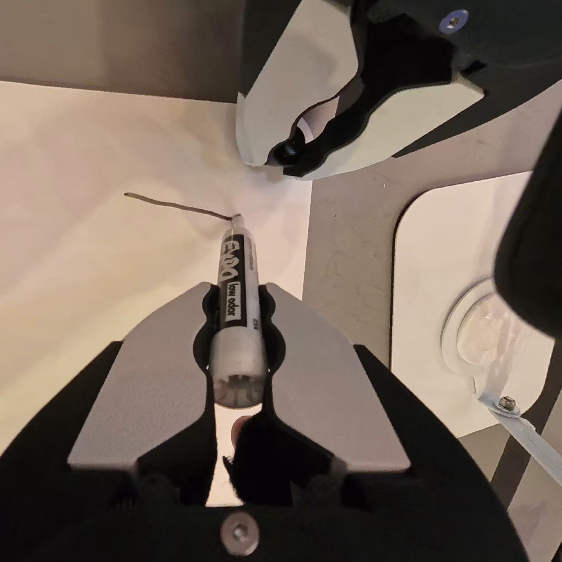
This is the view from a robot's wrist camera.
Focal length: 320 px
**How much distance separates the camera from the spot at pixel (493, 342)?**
Approximately 0.281 m.

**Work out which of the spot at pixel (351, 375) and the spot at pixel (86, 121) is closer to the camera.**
The spot at pixel (351, 375) is the nearer one.

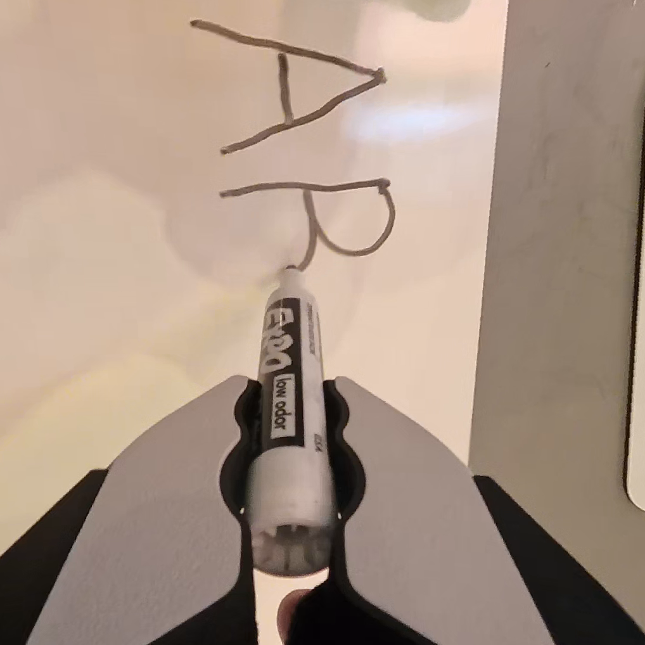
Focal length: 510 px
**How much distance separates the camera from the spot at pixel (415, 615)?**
Approximately 0.063 m.

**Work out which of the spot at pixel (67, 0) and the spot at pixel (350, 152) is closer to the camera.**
The spot at pixel (67, 0) is the nearer one.

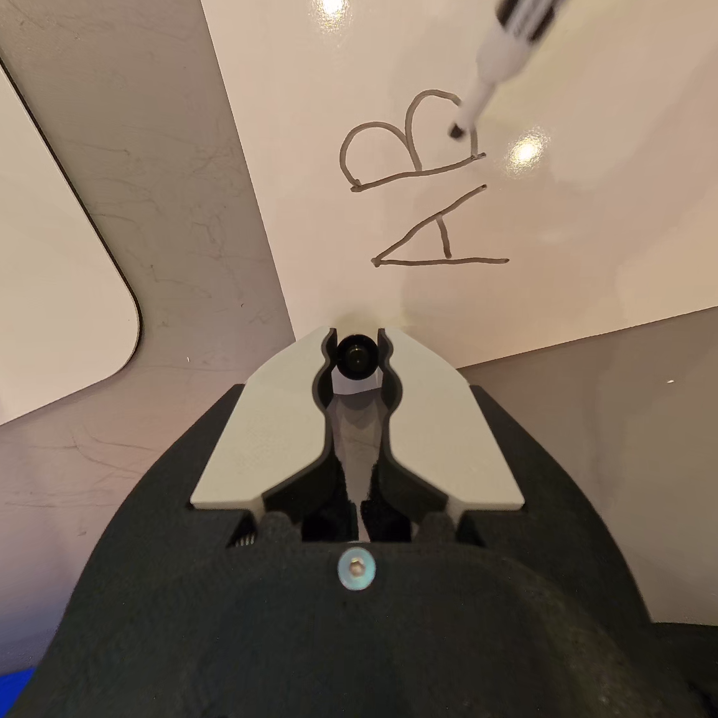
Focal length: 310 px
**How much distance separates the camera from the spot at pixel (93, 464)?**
Approximately 0.155 m.

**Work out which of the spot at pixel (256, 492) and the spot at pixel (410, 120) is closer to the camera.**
The spot at pixel (256, 492) is the nearer one.

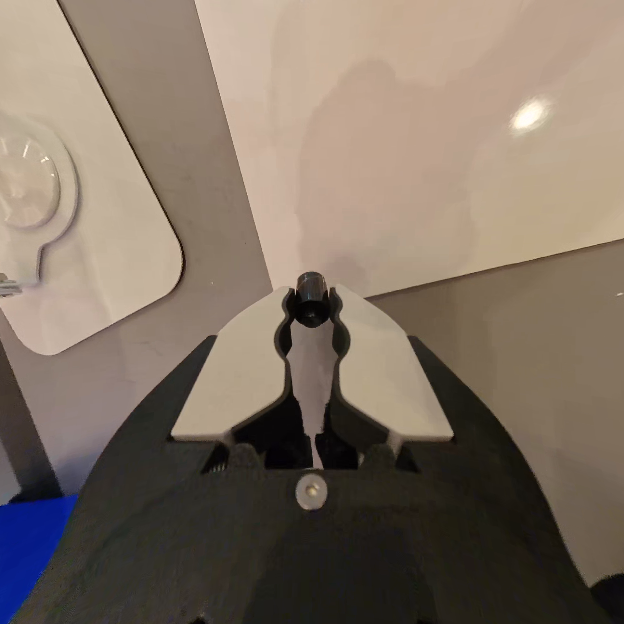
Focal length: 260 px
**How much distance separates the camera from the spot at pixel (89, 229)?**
Approximately 0.190 m.

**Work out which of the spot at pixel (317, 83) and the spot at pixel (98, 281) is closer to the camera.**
The spot at pixel (317, 83) is the nearer one.

